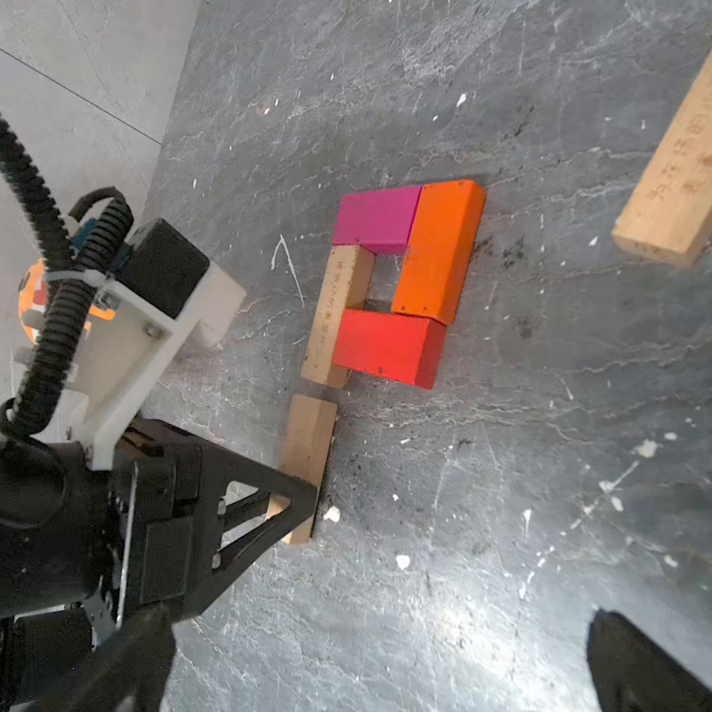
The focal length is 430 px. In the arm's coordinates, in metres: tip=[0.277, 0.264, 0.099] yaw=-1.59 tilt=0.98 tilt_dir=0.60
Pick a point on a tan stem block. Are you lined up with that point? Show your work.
Tan stem block: pixel (336, 316)
Where the gripper would land if lowered straight down: (546, 585)
Offset right in the picture: about -0.100 m
Offset up in the picture: about 0.124 m
Picture right, in the arm's axes = (cos(yaw), sin(yaw)) = (cos(-1.59), sin(-1.59)) = (-0.019, -1.000)
Picture up, in the arm's axes = (-sin(yaw), cos(yaw)) = (1.000, -0.019)
Move = offset right * picture right + offset up * picture up = -0.100 * (-0.019, -1.000) + 0.124 * (1.000, -0.019) = (0.126, 0.098) m
Target = tip + move = (0.277, 0.264) + (0.126, 0.098) = (0.403, 0.362) m
Length of the move = sqrt(0.126^2 + 0.098^2) = 0.160 m
Lined up (within 0.02 m)? 0.160 >= 0.02, so no
